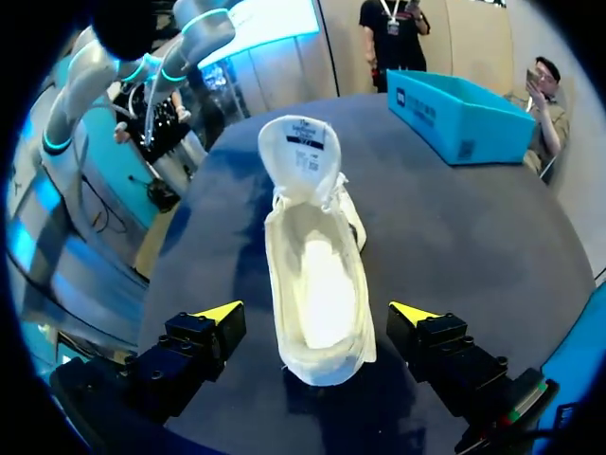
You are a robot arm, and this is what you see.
Q: Depth-wise, which is further back, point (345,93) or point (310,114)?
A: point (345,93)
Q: Give the depth of point (207,136) relative to the camera. [centimeters]
A: 188.2 cm
Q: I'd like the distance from the camera to point (391,251). [centimeters]
A: 24.8 cm
Q: Please give distance of point (345,93) from point (207,136). [centimeters]
A: 158.7 cm
Q: Give the depth of point (360,399) relative to the camera. [centimeters]
A: 15.0 cm
